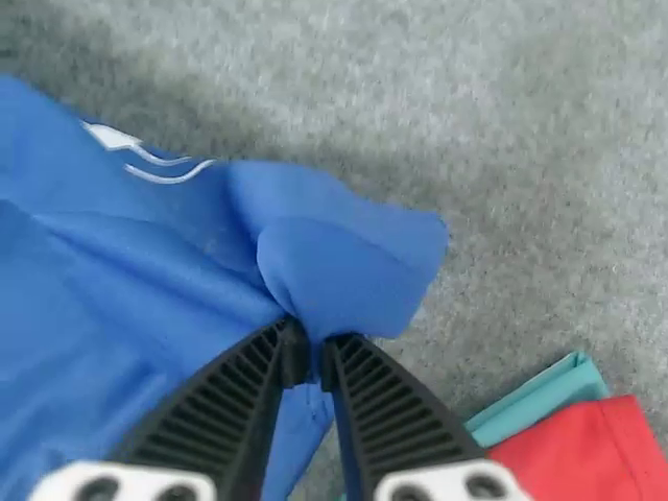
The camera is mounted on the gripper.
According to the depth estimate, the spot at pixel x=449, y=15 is 24.8 cm from the camera.
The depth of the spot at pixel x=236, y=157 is 23.4 cm.
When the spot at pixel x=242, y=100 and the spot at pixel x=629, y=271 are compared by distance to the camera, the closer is the spot at pixel x=242, y=100.
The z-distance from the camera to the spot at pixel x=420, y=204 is 25.1 cm.
